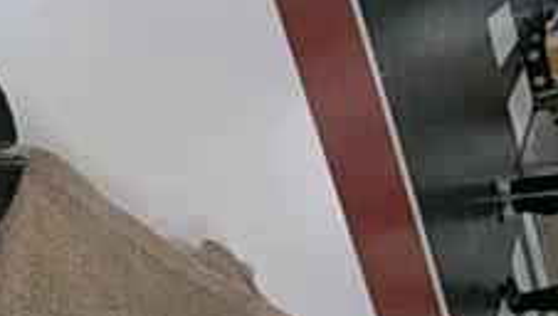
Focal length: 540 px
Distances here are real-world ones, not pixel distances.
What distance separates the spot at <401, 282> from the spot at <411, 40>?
around 5.5ft

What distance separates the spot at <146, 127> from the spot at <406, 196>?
around 9.4ft

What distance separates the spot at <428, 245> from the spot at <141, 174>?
around 10.3ft

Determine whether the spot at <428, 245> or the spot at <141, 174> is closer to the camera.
the spot at <141, 174>

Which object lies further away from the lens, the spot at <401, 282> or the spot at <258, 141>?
the spot at <401, 282>

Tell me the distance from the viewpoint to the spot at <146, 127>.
around 1.0ft

